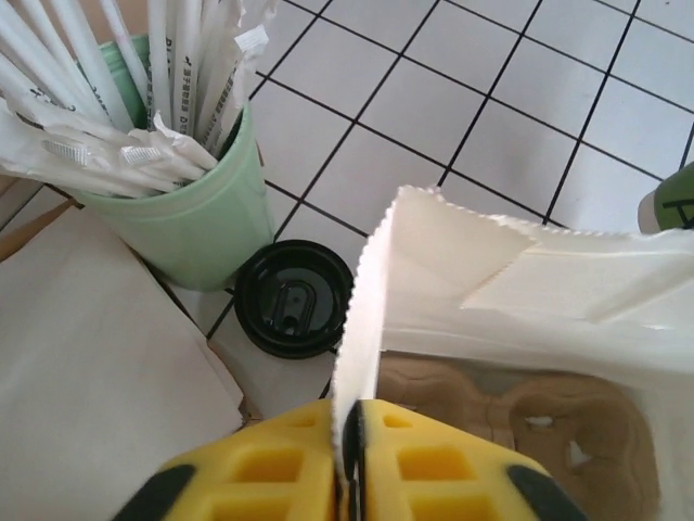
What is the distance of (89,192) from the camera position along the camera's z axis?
19.8 cm

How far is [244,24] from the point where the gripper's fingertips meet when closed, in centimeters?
15.6

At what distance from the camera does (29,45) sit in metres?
0.195

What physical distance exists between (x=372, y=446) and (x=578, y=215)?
0.392 metres

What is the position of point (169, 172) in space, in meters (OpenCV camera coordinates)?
(-0.076, -0.039, 0.185)

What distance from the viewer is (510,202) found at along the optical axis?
393 mm

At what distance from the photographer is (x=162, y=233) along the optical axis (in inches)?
9.36

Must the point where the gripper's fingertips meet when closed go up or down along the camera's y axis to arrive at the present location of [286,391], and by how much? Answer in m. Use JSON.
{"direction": "down", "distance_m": 0.063}

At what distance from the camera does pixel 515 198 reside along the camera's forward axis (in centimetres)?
39.5

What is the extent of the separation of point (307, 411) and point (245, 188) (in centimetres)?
18.9

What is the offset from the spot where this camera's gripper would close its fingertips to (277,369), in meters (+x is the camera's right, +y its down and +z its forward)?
(-0.054, 0.048, 0.236)

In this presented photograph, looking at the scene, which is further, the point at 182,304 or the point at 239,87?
the point at 182,304

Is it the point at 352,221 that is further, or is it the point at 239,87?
the point at 352,221

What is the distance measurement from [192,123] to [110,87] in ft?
0.146

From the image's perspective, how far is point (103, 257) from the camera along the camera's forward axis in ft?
0.998

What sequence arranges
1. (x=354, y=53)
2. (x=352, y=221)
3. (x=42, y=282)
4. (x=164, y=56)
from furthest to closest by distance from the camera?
(x=354, y=53), (x=352, y=221), (x=42, y=282), (x=164, y=56)

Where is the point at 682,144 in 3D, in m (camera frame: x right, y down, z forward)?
(0.341, -0.119, 0.428)

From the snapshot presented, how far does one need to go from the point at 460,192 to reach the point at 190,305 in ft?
0.836

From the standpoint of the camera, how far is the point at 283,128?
404 mm

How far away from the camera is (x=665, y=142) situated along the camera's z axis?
0.428m

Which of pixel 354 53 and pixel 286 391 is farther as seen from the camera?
pixel 354 53

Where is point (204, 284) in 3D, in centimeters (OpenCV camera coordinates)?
(-10.9, 1.7, 33.3)

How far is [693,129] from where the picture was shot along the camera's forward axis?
436mm

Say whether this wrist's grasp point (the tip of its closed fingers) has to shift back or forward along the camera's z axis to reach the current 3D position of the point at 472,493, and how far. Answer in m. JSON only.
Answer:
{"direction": "back", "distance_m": 0.035}

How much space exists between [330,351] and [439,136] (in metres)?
0.230

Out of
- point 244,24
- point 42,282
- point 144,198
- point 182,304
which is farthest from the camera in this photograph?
point 182,304

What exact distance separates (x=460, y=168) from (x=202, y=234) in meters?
0.253
